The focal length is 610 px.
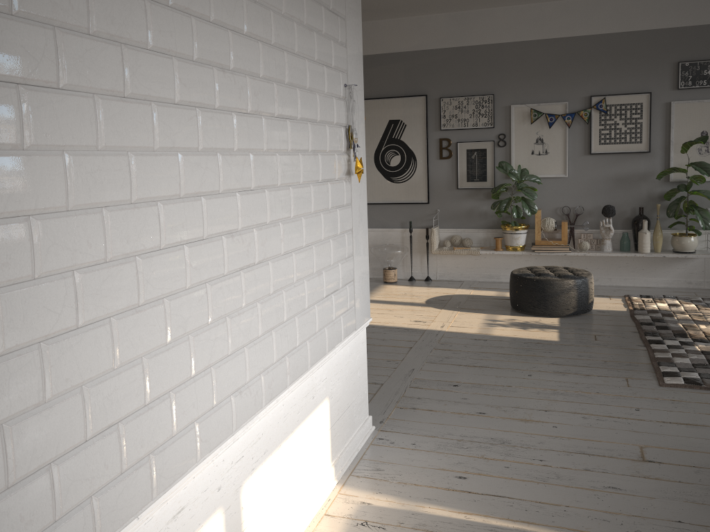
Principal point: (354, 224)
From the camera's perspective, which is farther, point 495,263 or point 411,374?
point 495,263

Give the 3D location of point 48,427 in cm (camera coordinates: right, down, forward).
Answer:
(-58, 39, 117)

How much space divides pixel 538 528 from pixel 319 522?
2.72 ft

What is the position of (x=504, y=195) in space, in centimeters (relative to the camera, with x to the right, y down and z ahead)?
(165, -32, 679)

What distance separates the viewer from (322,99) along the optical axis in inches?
98.1

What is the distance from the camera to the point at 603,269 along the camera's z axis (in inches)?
258

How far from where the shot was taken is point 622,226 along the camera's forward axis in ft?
21.1

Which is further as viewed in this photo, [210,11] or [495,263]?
[495,263]

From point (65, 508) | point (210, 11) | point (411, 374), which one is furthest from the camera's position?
point (411, 374)

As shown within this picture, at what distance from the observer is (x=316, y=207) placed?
244cm

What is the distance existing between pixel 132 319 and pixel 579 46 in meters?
6.10

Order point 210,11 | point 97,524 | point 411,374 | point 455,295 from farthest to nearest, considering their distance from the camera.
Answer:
point 455,295, point 411,374, point 210,11, point 97,524

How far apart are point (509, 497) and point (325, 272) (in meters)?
1.20

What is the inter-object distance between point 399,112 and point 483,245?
179 centimetres

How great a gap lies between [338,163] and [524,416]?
174 cm

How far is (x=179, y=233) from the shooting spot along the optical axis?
1.57 m

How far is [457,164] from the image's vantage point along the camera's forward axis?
6896 mm

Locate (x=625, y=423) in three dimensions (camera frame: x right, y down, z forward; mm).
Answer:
(1403, 1037, 3187)

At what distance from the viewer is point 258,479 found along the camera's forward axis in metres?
2.03

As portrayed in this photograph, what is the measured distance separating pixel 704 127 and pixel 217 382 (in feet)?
19.6

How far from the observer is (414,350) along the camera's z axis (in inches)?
178

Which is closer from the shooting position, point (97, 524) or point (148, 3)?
point (97, 524)

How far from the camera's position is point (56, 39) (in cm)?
119
